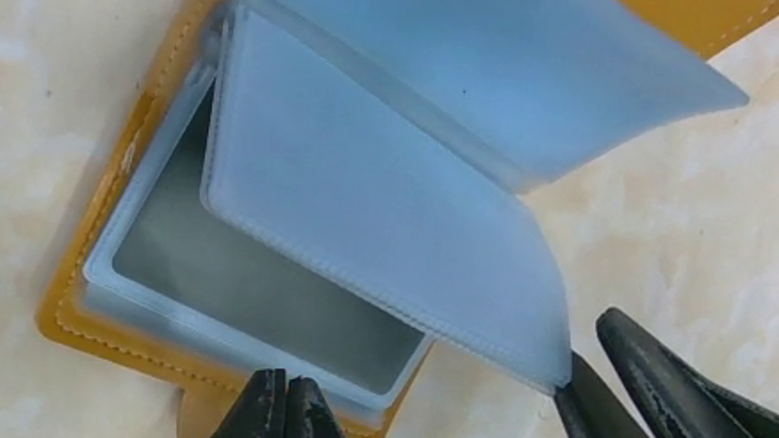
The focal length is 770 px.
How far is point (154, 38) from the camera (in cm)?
16.5
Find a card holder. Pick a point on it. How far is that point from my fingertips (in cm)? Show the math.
Where the fingertips would meet: at (281, 397), depth ~ 14.9 cm
Card holder: at (423, 70), depth ~ 15.4 cm
Ahead = object depth - fingertip depth = 15.4 - 14.9 = 0.5 cm
Right of the fingertips ~ 2.8 cm
Down from the fingertips ~ -6.5 cm
Total distance = sqrt(ahead**2 + right**2 + down**2) = sqrt(0.5**2 + 2.8**2 + (-6.5)**2) = 7.1 cm
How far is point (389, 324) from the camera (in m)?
0.204
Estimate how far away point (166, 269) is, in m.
0.179
